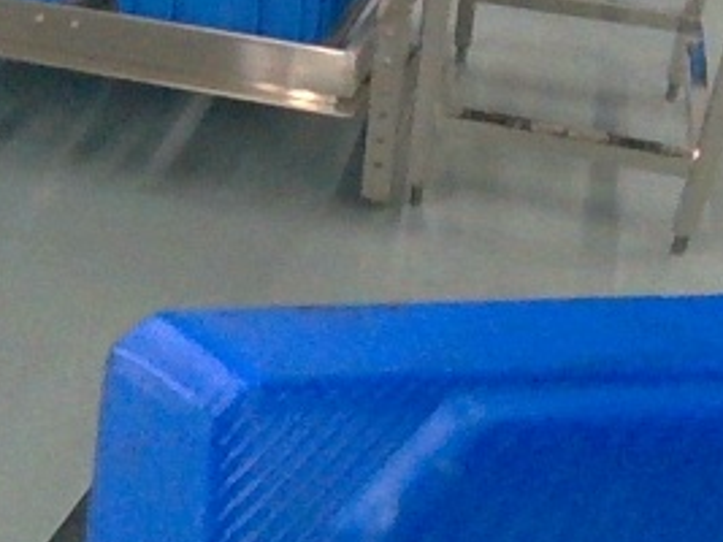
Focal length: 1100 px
Please verify whether the lens is less than 1.3 m from pixel (391,182).
a: No
b: Yes
=> a
What's the range from the camera to pixel (415,120)?
a: 1.84 m
b: 0.87 m
=> a
how far pixel (626,424) from pixel (356,120)
a: 3.53 m
b: 2.11 m
=> b
Is the distance from the camera to pixel (721,508) smaller than the distance from the camera to pixel (217,1)?
a: Yes
b: No
=> a
